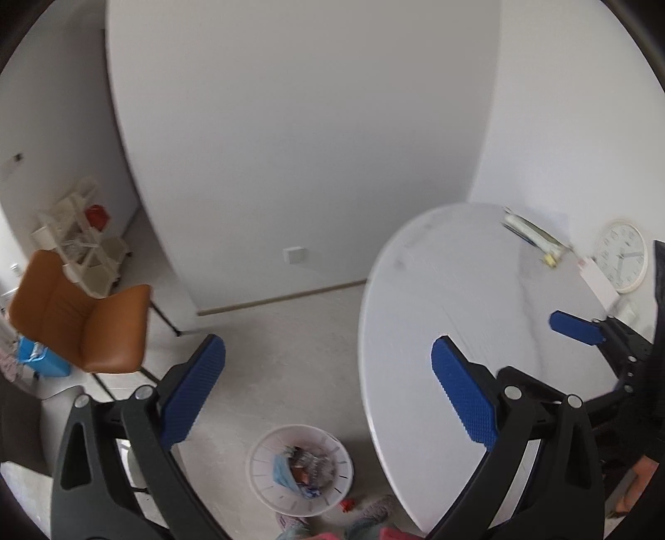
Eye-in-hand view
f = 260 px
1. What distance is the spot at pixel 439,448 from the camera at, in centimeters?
About 31.4 cm.
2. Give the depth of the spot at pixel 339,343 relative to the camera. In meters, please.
About 1.284 m.
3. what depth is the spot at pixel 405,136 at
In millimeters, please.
About 974 mm.
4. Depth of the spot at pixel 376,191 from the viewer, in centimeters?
About 114.0 cm.
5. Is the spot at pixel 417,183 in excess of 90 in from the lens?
No.
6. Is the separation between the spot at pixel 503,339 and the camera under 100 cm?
Yes.
